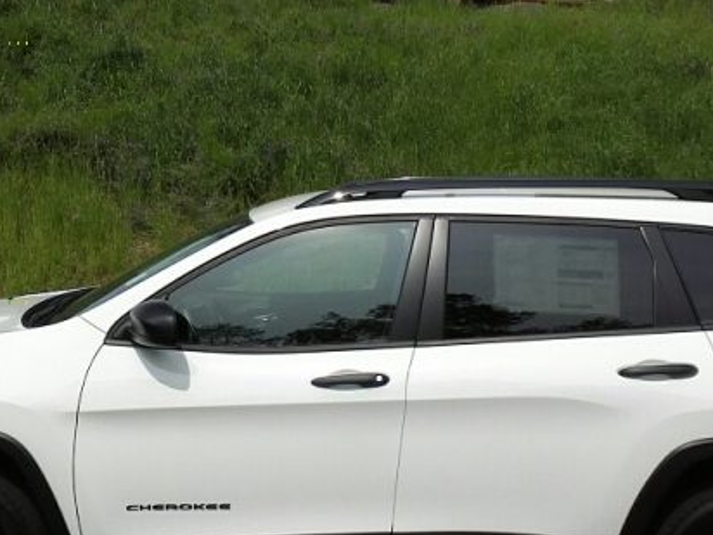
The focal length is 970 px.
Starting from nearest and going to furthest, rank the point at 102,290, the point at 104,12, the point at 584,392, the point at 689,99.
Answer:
1. the point at 584,392
2. the point at 102,290
3. the point at 689,99
4. the point at 104,12

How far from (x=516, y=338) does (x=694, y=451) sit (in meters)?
0.66

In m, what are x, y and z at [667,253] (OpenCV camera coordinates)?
(1.07, -0.05, 3.34)

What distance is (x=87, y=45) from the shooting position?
13.9 metres

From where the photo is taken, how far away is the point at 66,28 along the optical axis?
47.5ft

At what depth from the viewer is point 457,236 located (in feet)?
11.2

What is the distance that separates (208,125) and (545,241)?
28.7 feet

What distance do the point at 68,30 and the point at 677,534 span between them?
13.2 metres

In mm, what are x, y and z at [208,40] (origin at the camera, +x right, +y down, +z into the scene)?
(-2231, -3423, 14415)

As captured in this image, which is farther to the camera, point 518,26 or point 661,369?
point 518,26

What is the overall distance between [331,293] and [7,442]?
1.19 meters

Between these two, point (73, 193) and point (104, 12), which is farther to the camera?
point (104, 12)

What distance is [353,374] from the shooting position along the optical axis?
10.4 ft

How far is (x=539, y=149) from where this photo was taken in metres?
11.1

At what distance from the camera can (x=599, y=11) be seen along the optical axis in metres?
20.0

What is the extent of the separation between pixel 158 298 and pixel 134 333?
160 mm

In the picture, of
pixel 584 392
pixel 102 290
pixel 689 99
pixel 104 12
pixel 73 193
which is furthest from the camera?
pixel 104 12

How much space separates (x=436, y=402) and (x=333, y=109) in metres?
9.31

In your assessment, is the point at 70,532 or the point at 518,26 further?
the point at 518,26

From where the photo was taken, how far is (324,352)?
10.6ft

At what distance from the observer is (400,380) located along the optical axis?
3.17 meters

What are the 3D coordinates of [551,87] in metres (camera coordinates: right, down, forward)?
(2.60, -2.41, 12.80)

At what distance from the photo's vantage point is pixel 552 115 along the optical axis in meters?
11.9
